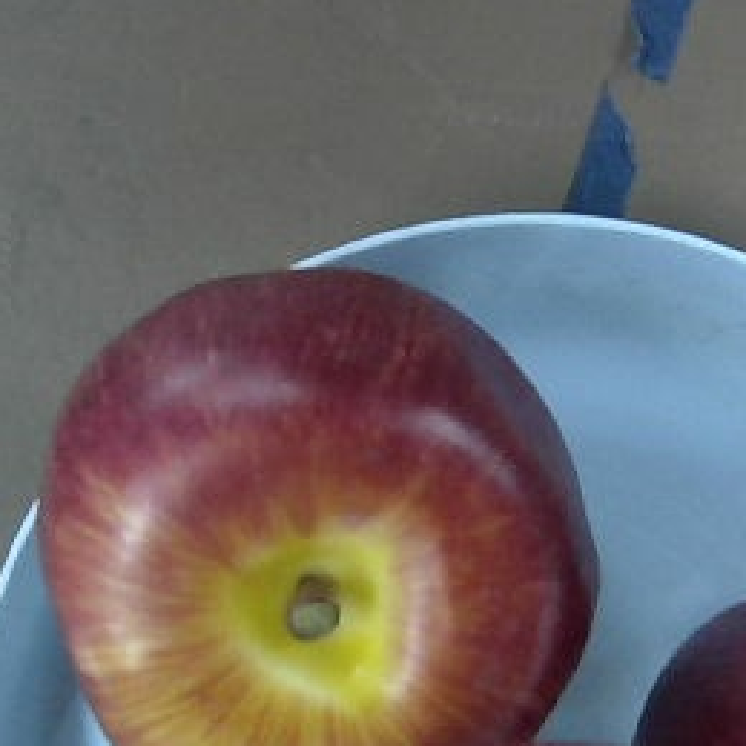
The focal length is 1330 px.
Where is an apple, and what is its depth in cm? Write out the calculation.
Pixel: (317, 546)
Endpoints: (60, 624), (560, 436)
Apparent span = √((560 - 60)² + (624 - 436)²) = 534 px
Real span ≈ 6.7 cm
Distance = focal length · real span / apparent span = 1330 · 6.7 / 534 = 16.7 cm
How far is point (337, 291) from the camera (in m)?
0.17
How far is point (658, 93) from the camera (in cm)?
22.0
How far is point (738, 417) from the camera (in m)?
0.22
